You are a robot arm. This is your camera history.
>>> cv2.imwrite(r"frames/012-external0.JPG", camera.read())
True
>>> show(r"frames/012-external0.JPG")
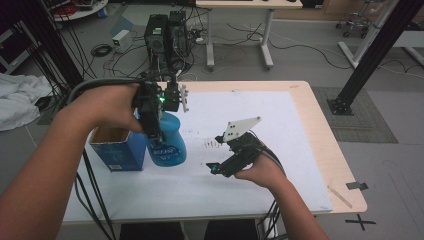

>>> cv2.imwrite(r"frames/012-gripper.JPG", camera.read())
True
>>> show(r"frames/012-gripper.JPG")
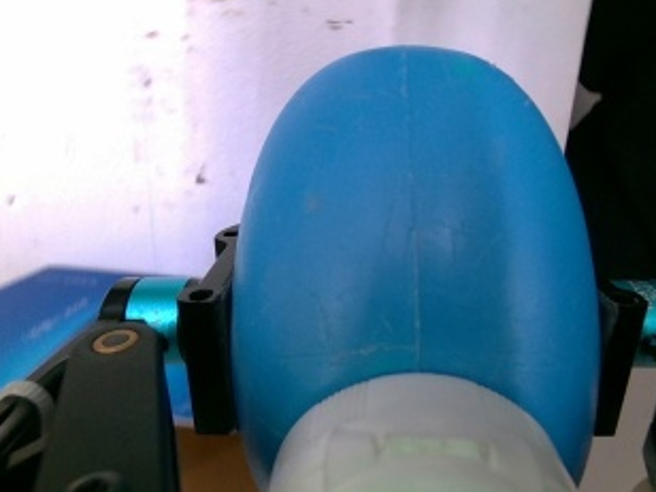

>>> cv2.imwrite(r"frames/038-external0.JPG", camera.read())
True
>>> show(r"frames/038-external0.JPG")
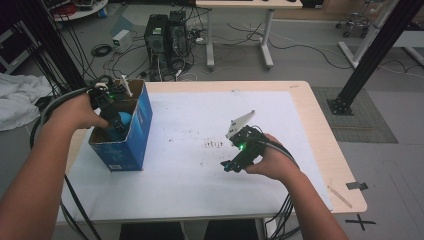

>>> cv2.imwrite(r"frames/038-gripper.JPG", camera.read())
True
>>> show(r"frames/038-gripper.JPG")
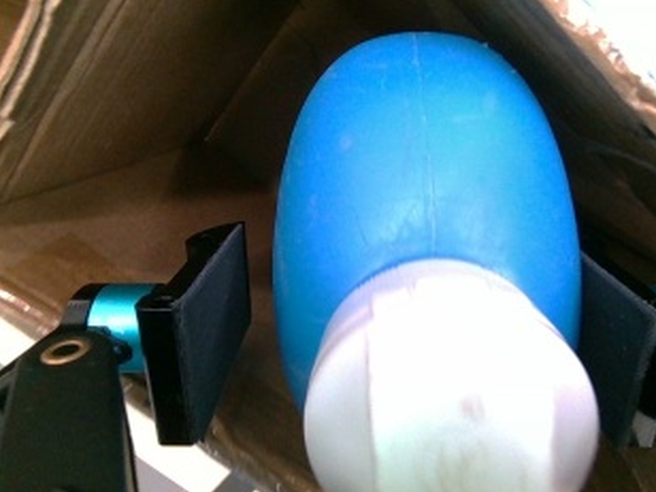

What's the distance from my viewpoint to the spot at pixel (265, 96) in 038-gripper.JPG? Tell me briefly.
The camera is 22.2 cm from the spot at pixel (265, 96) in 038-gripper.JPG.
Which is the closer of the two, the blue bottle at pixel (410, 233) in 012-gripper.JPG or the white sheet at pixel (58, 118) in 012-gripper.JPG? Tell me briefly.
The blue bottle is closer to the camera.
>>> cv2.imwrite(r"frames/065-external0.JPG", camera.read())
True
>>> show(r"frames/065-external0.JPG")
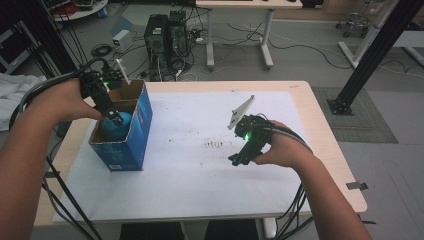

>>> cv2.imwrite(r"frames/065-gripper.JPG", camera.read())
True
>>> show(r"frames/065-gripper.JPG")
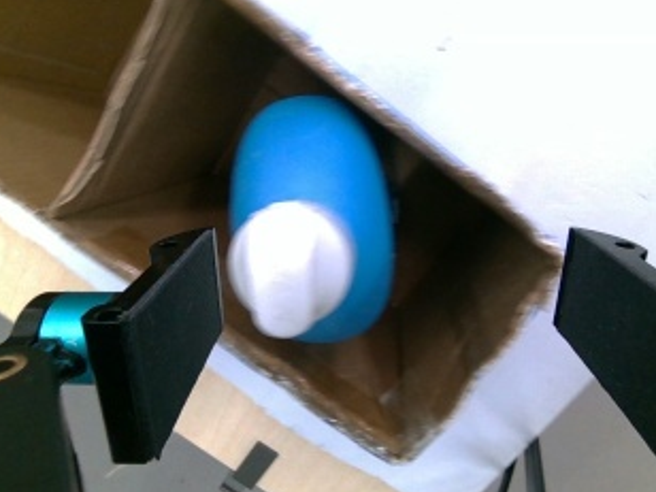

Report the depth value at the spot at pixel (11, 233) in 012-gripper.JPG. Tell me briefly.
The depth is 38.0 cm.
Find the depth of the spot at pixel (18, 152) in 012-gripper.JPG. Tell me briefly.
Maybe 35.9 cm.
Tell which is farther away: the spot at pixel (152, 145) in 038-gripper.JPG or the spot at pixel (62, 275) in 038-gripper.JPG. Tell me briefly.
The more distant is the spot at pixel (152, 145) in 038-gripper.JPG.
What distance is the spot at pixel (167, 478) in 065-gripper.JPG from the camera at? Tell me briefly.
About 129.2 cm.
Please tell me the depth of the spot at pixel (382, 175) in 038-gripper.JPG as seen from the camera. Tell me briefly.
The camera is 7.0 cm from the spot at pixel (382, 175) in 038-gripper.JPG.
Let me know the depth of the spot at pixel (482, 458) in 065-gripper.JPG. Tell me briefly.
That's 34.4 cm.
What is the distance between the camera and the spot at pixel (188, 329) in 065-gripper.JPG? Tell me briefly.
Its depth is about 8.9 cm.
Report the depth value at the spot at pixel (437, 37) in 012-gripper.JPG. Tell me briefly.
The camera is 30.2 cm from the spot at pixel (437, 37) in 012-gripper.JPG.
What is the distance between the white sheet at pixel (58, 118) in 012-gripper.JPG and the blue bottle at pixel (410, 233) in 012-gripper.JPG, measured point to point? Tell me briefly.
About 35.9 cm.
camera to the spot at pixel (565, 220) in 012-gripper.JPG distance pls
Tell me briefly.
I'd say 7.4 cm.
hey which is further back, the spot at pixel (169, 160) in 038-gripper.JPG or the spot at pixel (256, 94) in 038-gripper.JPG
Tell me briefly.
The spot at pixel (256, 94) in 038-gripper.JPG, I'd say.
